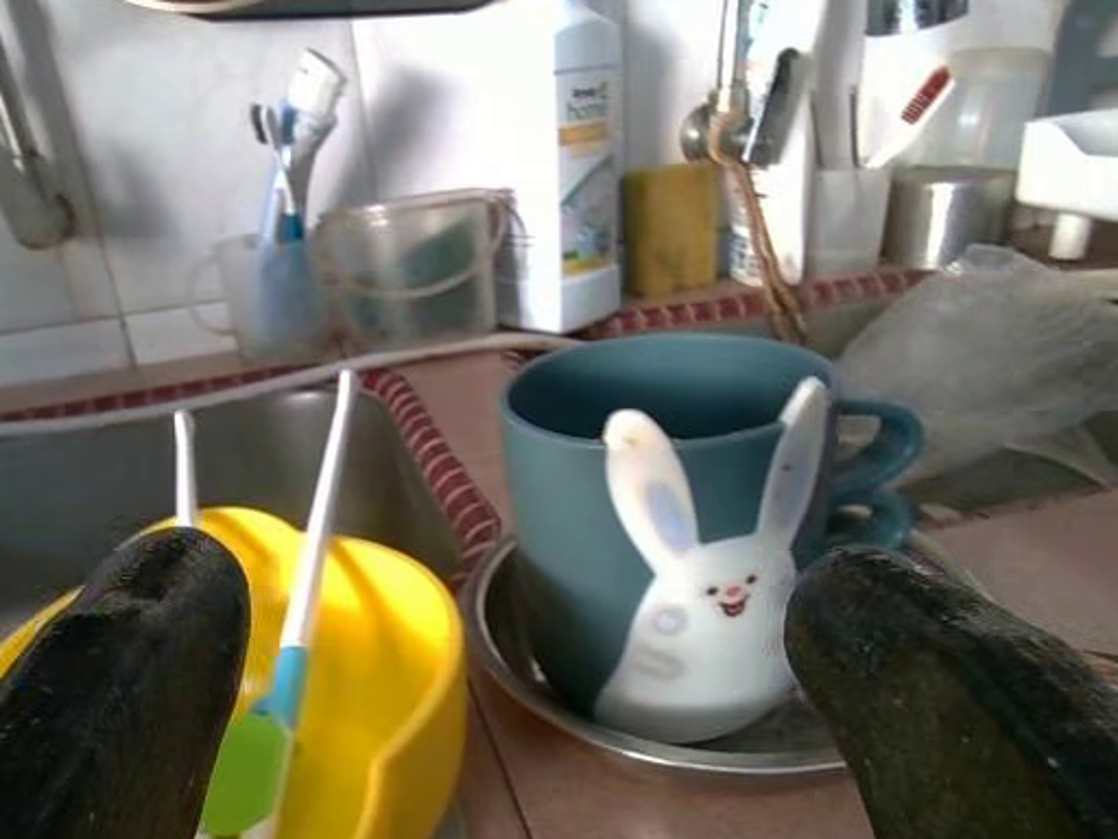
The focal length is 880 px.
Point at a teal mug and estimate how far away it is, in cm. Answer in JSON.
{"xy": [651, 636], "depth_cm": 21.2}
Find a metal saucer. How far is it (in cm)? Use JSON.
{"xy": [791, 743], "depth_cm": 22.5}
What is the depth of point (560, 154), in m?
0.539
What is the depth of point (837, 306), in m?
0.647
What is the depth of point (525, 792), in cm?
23.2
